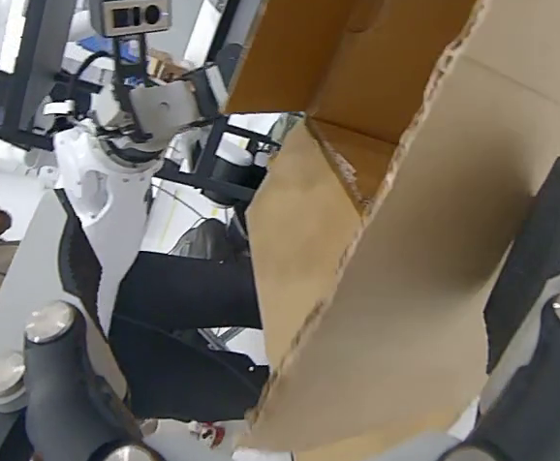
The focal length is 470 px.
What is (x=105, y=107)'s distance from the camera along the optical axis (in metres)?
0.39

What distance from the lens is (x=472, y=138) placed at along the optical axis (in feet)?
0.36

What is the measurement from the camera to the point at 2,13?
459.2cm

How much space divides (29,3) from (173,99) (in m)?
0.43

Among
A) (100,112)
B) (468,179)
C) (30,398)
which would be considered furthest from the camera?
(100,112)

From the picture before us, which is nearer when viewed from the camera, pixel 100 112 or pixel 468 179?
pixel 468 179

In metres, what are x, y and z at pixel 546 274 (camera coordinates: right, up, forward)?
(0.046, -0.009, 0.080)

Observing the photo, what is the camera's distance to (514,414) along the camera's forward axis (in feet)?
0.22

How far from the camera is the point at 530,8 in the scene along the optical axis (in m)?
0.09

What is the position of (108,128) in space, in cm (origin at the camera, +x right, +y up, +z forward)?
(-14.3, 8.2, 39.8)

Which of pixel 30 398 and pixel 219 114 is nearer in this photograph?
pixel 30 398

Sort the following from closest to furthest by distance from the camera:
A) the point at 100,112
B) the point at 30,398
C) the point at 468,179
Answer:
the point at 30,398 → the point at 468,179 → the point at 100,112

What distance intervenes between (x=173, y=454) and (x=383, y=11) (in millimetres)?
374

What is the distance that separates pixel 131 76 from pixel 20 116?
433mm

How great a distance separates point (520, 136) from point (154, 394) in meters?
0.94

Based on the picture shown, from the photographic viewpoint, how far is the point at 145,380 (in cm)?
93.4

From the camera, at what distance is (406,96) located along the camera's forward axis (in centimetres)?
41.1

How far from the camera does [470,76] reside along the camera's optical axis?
3.88 inches

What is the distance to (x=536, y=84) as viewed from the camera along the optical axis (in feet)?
0.34

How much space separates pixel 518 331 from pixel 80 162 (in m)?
0.47

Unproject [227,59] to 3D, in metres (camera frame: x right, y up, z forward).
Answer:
(-0.045, 0.137, 0.378)

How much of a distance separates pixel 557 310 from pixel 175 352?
94.8cm
